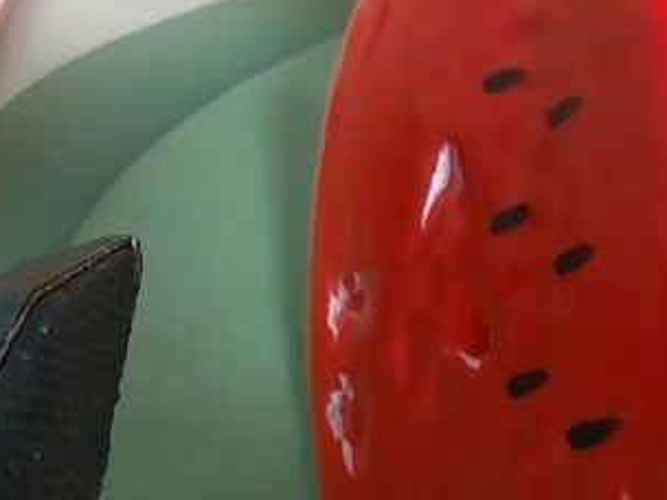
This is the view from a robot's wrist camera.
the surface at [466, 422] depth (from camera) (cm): 9.2
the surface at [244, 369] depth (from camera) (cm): 14.1
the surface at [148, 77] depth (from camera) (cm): 16.8
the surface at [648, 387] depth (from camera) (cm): 6.9
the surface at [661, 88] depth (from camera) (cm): 7.1
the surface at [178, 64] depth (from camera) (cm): 17.1
